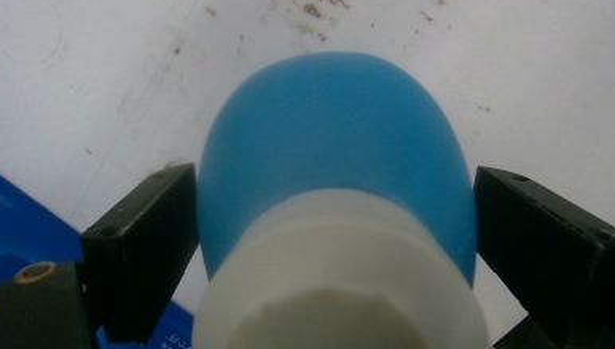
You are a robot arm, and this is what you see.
### Distance from camera: which is greater, point (126, 230) or point (598, 105)?
point (598, 105)

### Measure the straight-line distance from point (509, 155) to point (606, 34).
about 8.1 cm

### How far back from the lens is point (499, 94)?
about 20.7 cm

### Point (509, 155) is how far from the camera?
about 21.5 cm

